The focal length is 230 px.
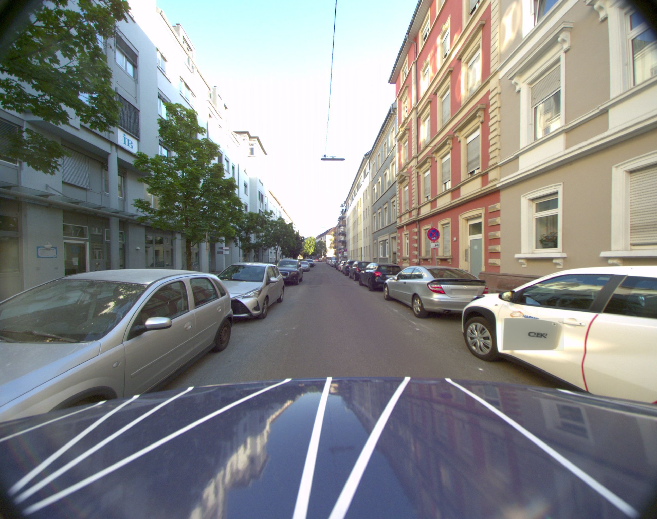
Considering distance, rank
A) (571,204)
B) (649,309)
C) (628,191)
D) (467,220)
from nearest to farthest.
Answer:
(649,309), (628,191), (571,204), (467,220)

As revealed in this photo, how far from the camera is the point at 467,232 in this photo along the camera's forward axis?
36.1ft

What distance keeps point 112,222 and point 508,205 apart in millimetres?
16172

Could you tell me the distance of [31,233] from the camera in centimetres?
788

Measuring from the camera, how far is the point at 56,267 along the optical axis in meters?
8.62

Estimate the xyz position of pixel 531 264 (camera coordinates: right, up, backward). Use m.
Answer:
(6.56, -0.08, -7.50)

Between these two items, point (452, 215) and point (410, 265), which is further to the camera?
point (410, 265)

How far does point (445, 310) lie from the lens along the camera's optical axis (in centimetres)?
540

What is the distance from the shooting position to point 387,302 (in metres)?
8.68

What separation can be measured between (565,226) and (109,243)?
16.6 meters

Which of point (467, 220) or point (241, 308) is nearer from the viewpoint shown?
point (241, 308)

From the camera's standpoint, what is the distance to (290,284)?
16644mm

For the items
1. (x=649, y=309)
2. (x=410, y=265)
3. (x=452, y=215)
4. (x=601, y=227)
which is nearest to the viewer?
(x=649, y=309)

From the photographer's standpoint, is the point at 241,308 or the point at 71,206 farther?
the point at 71,206

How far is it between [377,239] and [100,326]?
89.4 ft

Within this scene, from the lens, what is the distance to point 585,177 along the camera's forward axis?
5.91m

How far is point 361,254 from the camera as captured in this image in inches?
1535

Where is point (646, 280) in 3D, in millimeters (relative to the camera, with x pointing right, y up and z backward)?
(6661, -392, -4843)

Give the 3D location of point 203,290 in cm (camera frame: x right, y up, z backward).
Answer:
(-200, -44, -365)

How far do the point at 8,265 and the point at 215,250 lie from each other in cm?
1674

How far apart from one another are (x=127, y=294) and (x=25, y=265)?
9.36m

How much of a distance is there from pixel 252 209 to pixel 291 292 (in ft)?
79.9

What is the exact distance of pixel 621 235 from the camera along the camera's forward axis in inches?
207
